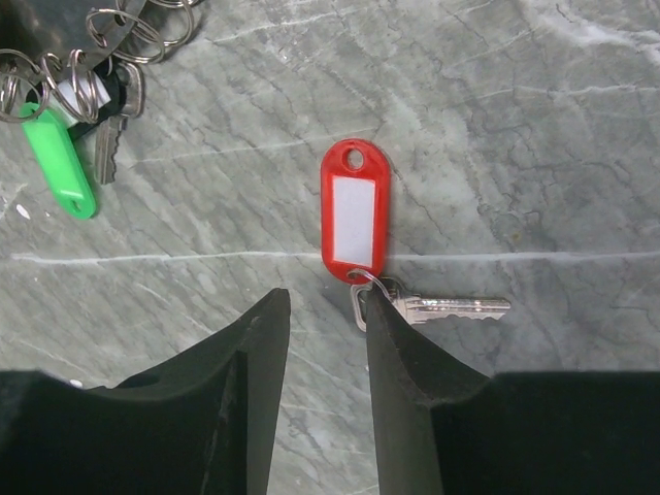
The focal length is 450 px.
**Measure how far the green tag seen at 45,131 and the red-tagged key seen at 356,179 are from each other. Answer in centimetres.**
distance from the green tag seen at 45,131 to the red-tagged key seen at 356,179 is roughly 12 cm

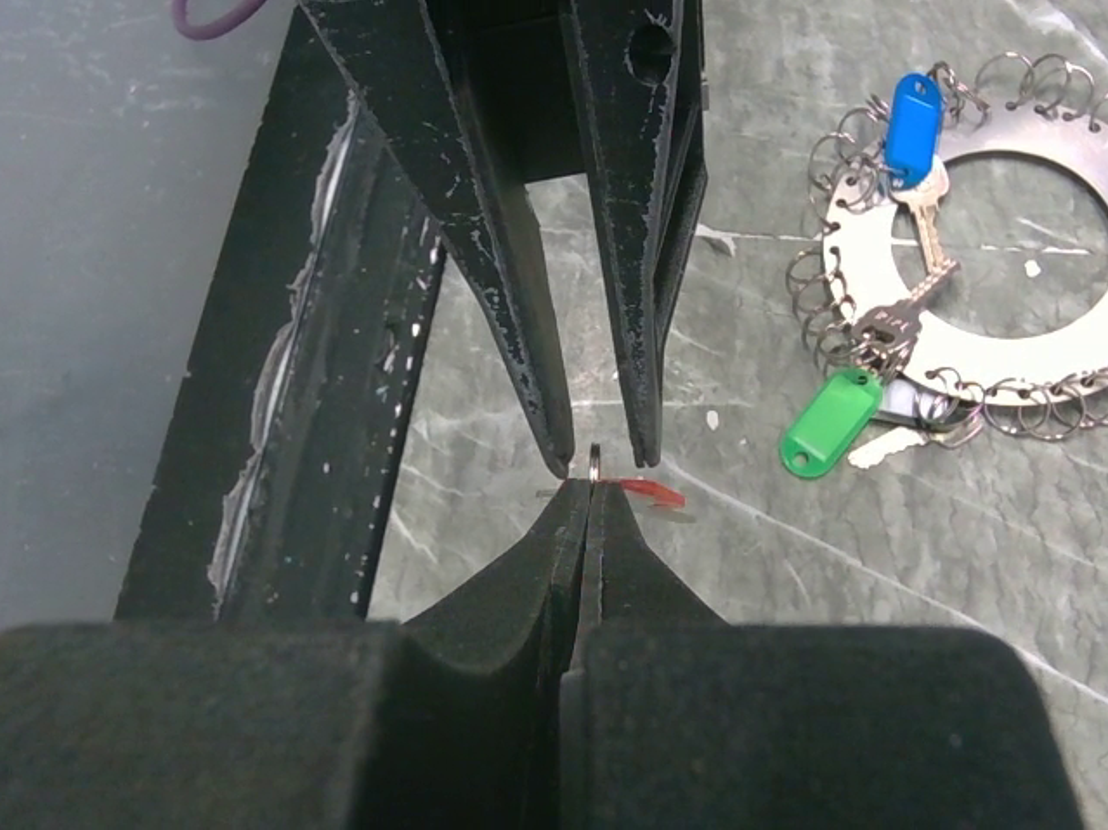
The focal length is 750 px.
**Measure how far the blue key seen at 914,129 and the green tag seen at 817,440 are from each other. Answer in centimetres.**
distance from the blue key seen at 914,129 to the green tag seen at 817,440 is roughly 14 cm

